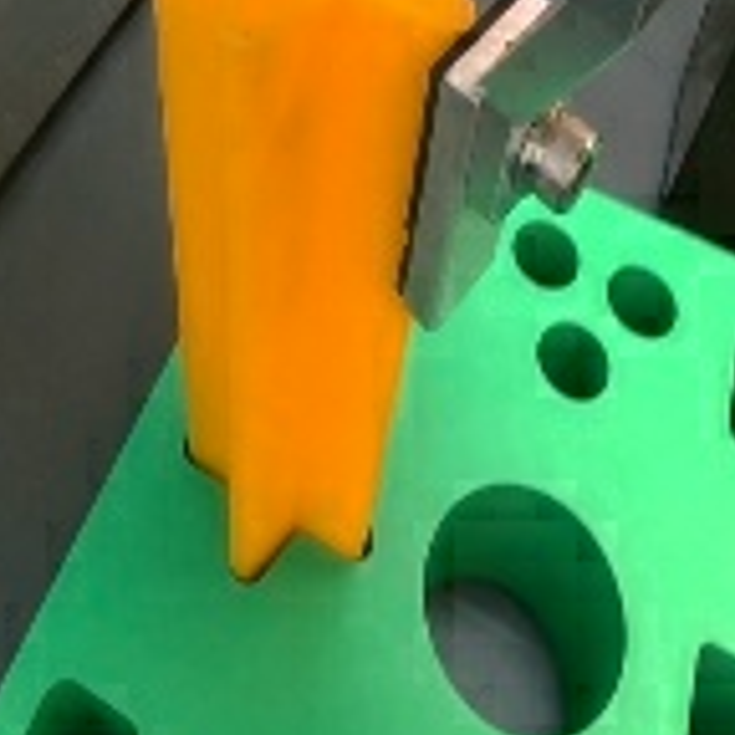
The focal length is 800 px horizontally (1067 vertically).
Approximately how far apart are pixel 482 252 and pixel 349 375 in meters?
0.039

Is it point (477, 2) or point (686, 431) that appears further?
point (477, 2)

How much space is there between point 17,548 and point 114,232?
10.4 cm

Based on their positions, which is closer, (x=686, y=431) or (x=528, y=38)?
(x=528, y=38)

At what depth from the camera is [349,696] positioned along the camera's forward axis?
0.645 feet

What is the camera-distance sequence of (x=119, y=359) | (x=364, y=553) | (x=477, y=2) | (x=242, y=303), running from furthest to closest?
(x=477, y=2) → (x=119, y=359) → (x=364, y=553) → (x=242, y=303)

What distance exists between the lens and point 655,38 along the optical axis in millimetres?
396

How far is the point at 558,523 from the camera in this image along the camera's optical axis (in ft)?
0.755

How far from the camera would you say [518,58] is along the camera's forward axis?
10.7cm

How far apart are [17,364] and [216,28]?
0.195 meters

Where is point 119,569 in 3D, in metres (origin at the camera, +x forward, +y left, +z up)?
(0.202, 0.064, -0.039)

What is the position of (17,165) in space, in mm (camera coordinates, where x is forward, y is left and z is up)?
(316, 145, 63)

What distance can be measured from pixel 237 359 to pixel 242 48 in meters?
0.054

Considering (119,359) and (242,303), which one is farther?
(119,359)

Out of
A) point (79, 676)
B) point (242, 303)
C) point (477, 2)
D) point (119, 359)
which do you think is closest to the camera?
point (242, 303)

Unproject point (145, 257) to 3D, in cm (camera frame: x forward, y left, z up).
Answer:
(30.5, 8.7, 3.2)

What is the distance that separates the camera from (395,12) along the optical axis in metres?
0.110

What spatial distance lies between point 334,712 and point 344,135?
11.4 cm

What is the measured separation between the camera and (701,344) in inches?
10.04

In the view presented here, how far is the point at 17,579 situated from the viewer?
0.246 m

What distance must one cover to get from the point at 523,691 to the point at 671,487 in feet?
0.208

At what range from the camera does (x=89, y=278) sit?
0.297 metres

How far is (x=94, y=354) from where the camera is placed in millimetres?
283
